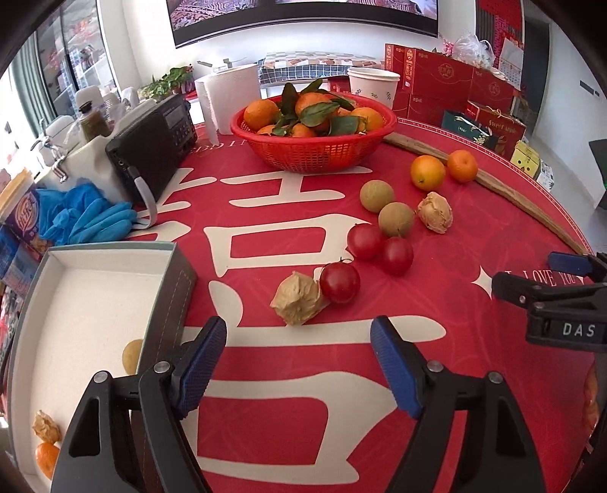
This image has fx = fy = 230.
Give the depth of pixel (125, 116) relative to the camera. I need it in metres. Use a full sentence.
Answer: The distance from the camera to pixel (125, 116) is 0.169 metres.
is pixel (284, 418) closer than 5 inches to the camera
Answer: yep
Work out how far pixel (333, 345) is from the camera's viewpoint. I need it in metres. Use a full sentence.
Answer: From the viewpoint of this photo, pixel (333, 345) is 0.118 metres away.
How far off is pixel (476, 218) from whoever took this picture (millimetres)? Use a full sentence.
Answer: Along the camera's viewing axis, pixel (476, 218) is 164 millimetres out.
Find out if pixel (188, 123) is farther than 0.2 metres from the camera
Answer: yep
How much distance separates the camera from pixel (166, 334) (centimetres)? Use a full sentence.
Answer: From the lens, pixel (166, 334) is about 10.6 centimetres away.
